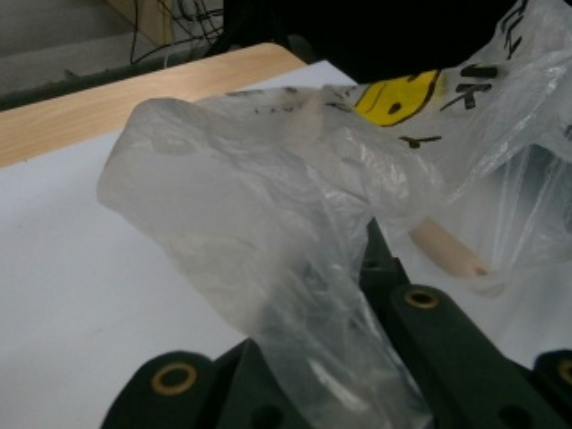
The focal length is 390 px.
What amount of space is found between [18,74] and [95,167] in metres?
1.229

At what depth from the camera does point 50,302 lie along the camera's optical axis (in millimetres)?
266

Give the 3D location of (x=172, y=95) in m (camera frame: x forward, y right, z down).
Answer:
(0.462, -0.135, -0.142)

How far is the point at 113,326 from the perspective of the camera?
265 mm

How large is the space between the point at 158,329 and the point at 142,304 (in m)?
0.023

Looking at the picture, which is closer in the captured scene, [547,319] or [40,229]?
[40,229]

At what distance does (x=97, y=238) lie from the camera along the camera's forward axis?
0.304 meters

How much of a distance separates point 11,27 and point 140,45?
0.440 metres

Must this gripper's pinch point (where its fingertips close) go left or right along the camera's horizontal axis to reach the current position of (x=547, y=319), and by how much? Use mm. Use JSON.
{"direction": "right", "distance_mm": 228}

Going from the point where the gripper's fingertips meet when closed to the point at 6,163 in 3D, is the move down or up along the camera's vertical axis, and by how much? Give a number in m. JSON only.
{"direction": "up", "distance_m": 0.052}

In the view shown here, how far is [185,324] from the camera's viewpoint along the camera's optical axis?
276mm

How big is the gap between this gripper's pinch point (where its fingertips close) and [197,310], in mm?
199

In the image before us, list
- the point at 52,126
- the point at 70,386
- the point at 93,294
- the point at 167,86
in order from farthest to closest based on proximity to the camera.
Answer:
the point at 167,86 > the point at 52,126 > the point at 93,294 > the point at 70,386

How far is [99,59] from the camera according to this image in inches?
55.41

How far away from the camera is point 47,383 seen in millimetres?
235

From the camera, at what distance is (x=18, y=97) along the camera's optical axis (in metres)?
1.202

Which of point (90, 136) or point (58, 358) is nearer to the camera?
point (58, 358)

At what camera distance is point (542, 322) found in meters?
0.344

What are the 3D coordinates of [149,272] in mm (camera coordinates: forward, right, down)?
(295, -103, 44)

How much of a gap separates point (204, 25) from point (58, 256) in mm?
1605

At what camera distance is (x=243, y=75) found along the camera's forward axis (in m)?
0.522

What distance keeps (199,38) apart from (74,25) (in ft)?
1.555

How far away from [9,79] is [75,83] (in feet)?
0.622

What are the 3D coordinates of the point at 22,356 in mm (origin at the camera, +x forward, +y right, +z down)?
(241, -164, 88)

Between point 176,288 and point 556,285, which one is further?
point 556,285

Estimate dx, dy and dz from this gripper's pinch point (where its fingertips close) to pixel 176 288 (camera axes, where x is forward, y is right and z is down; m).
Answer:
(0.179, -0.095, 0.049)

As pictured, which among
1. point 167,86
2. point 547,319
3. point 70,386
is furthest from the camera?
point 167,86
